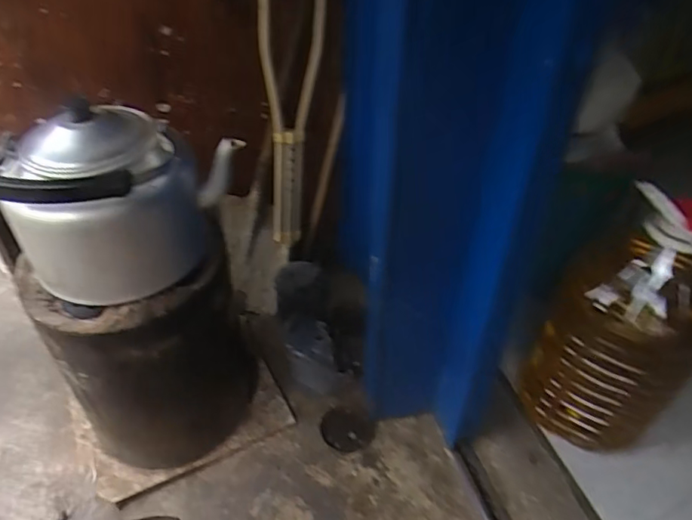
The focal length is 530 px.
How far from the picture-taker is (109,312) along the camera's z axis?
82.0 centimetres

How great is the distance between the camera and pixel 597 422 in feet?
3.540

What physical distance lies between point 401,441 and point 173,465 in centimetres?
48.3

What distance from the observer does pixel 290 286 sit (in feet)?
3.824

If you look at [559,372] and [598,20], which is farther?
[559,372]

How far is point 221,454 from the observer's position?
1.123 metres

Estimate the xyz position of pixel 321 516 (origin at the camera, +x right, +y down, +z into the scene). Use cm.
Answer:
(-5.1, 50.5, 105.0)

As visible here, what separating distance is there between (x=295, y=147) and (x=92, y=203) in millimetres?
602

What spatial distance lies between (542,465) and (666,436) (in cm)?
32.5

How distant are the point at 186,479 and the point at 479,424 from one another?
0.621 m

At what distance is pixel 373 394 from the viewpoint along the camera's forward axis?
1.209 metres

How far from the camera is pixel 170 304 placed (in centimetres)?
82.1

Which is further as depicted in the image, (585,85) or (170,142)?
(585,85)

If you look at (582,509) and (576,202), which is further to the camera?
(576,202)

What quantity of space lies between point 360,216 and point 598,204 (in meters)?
0.580

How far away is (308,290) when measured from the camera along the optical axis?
1.171 metres

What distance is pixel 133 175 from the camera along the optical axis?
2.334 feet

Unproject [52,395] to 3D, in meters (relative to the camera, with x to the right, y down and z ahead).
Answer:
(-0.699, 0.322, 1.220)

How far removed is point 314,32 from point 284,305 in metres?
0.663

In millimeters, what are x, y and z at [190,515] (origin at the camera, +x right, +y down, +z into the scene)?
(-311, 508, 1041)

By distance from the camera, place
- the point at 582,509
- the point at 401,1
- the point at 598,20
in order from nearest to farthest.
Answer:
the point at 598,20
the point at 401,1
the point at 582,509

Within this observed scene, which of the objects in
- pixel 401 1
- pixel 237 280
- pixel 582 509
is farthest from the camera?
pixel 237 280

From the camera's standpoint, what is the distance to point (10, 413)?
4.049 ft
